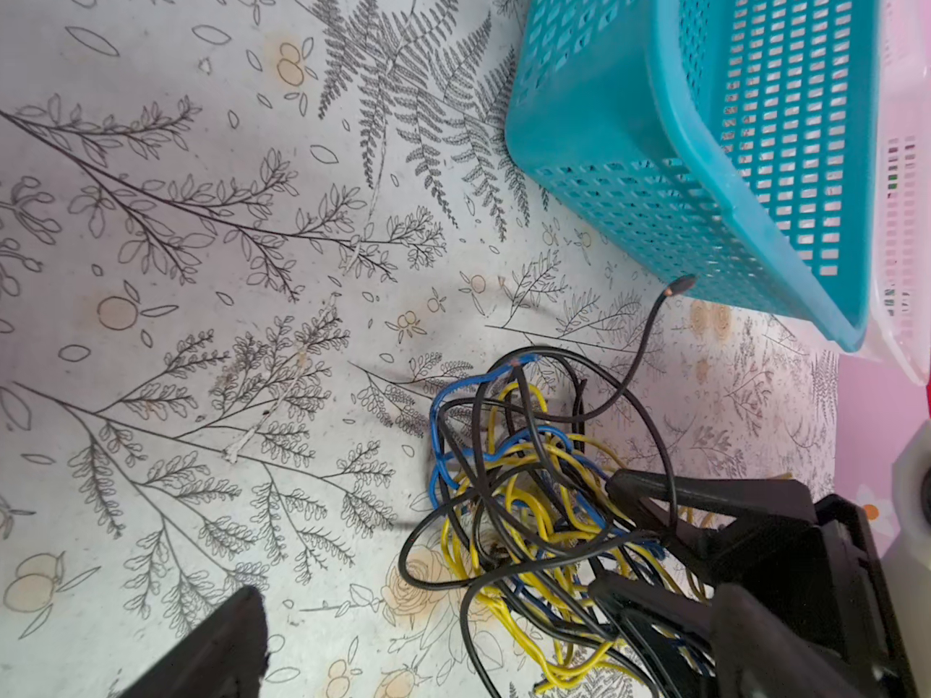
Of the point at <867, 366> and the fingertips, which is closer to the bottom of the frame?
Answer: The fingertips
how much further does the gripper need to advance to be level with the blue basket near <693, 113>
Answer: 3.7 in
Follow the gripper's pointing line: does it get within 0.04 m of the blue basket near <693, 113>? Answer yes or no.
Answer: No
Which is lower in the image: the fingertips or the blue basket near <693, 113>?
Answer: The fingertips
